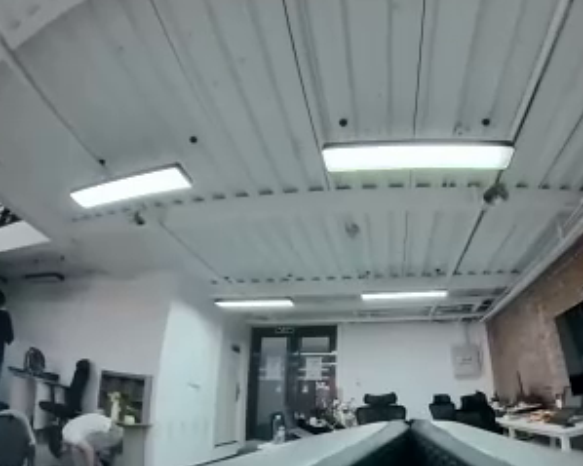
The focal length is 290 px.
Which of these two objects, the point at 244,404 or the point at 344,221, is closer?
the point at 344,221

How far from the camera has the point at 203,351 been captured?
4.662 metres

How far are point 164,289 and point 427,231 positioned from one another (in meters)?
3.648

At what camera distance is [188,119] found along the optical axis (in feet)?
7.371

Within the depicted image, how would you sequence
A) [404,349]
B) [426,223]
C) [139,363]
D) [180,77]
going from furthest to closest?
[404,349] > [139,363] > [426,223] > [180,77]

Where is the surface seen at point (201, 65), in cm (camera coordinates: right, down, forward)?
(-60.7, -104.1, 185.9)

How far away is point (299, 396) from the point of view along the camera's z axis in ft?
15.543

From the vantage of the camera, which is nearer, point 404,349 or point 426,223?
point 426,223

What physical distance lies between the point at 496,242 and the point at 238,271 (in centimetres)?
356.5

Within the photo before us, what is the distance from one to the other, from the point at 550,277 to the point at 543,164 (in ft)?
5.034

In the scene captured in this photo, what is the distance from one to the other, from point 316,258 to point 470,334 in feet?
10.455

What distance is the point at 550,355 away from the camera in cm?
225.5

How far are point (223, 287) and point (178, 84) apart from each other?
11.287ft

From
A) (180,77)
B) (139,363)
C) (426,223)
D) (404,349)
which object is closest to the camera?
(180,77)

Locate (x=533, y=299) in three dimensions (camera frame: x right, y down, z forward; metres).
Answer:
(3.055, 0.797, 2.839)

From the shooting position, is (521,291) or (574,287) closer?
(574,287)

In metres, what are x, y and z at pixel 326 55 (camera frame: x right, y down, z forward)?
(0.146, -1.052, 1.675)

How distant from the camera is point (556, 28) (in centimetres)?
98.9

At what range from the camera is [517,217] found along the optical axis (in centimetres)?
247.9

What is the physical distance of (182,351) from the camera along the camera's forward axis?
422.0 cm

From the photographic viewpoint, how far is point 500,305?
3.638 m

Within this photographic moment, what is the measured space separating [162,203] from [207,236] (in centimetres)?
70.8

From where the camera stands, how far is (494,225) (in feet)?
8.770
